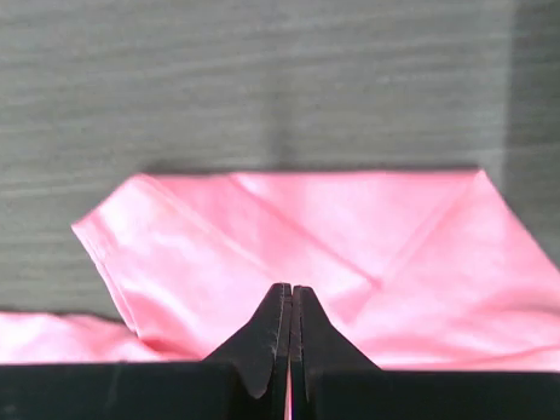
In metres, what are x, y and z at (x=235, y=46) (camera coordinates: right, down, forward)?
(-0.019, -0.071, 0.213)

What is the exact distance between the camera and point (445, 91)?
20.2 cm

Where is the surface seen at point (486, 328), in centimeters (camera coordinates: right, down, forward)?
(9.6, 5.5, 21.2)

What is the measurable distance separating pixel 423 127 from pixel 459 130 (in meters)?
0.015

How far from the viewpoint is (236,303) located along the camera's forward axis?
229 millimetres

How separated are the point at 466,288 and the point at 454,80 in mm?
92

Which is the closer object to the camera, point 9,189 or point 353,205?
point 353,205

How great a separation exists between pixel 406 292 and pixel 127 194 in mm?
139

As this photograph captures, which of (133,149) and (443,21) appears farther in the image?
(133,149)

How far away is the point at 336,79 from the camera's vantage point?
0.208m

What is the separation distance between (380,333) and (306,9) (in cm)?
14.9

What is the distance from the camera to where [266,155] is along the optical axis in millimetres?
217

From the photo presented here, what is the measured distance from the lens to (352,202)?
8.43 inches

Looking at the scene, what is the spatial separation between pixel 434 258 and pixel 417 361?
5.1cm

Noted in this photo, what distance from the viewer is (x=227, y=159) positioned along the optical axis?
220 mm

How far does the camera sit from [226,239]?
22.5 cm

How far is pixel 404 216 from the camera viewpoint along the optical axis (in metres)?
0.211

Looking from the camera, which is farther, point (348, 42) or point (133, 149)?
point (133, 149)

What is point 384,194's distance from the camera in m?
0.211

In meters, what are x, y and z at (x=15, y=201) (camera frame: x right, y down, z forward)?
(-0.131, -0.004, 0.240)

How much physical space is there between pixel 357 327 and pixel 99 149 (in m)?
0.148
